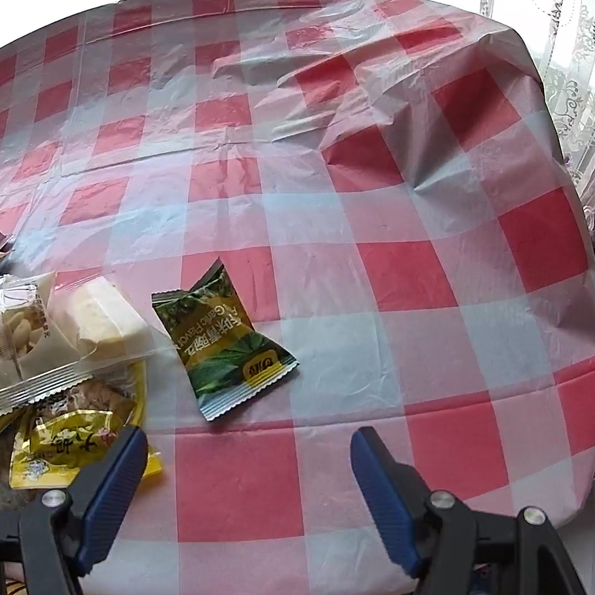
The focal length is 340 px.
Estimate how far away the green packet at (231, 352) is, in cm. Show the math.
Physical span: about 6.1 cm
Edges: (195, 283), (254, 396)
Apparent span = sqrt((254 - 195)^2 + (396 - 283)^2) = 127 px
Depth = focal length * physical span / apparent span = 340 * 6.1 / 127 = 16.3 cm
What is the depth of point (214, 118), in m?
0.289
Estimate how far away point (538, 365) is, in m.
0.155
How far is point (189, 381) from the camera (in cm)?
16.6
